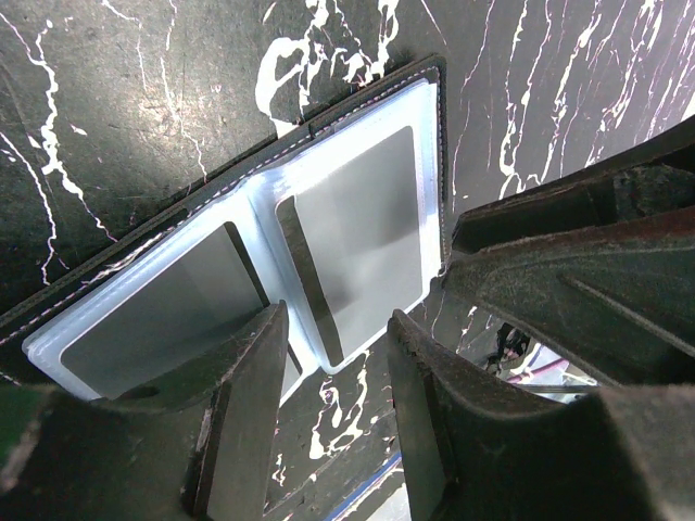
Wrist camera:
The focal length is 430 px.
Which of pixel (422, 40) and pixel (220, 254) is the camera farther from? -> Pixel (422, 40).
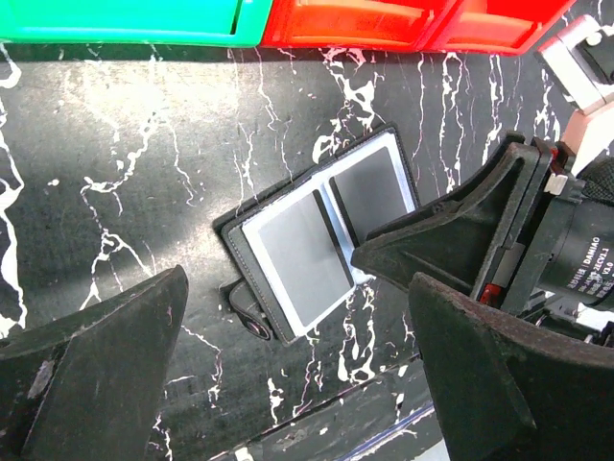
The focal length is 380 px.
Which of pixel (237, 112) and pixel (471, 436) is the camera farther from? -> Pixel (237, 112).
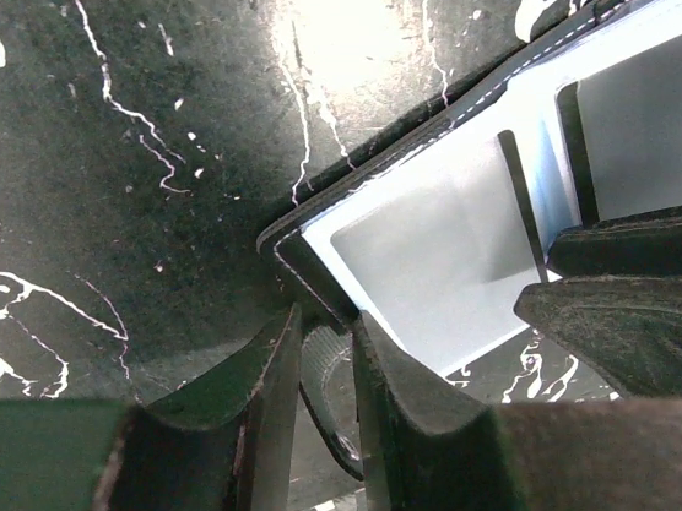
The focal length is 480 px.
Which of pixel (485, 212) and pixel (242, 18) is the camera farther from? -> Pixel (485, 212).
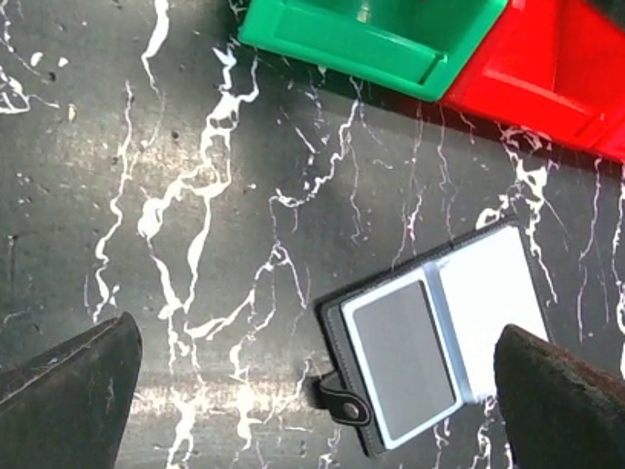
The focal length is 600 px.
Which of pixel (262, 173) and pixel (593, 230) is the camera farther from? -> Pixel (593, 230).
